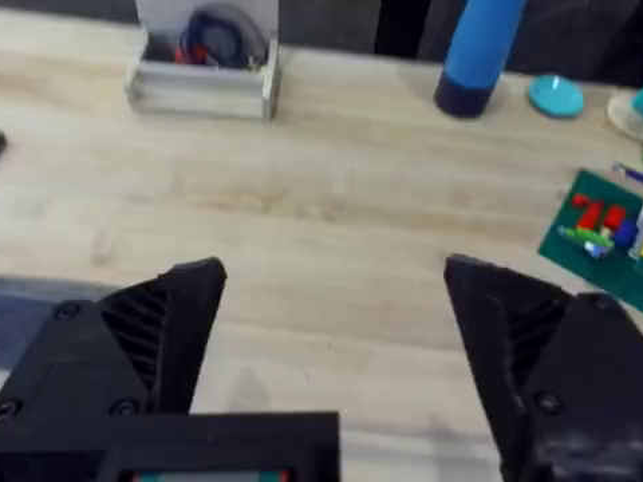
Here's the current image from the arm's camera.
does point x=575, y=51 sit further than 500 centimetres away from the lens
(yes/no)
No

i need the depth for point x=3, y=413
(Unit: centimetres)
11.0 centimetres

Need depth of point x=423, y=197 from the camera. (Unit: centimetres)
59.7 centimetres

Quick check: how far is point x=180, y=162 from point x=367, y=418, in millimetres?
370 millimetres

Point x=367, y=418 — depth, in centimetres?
45.7 centimetres

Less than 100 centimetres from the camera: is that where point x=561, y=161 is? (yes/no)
Yes

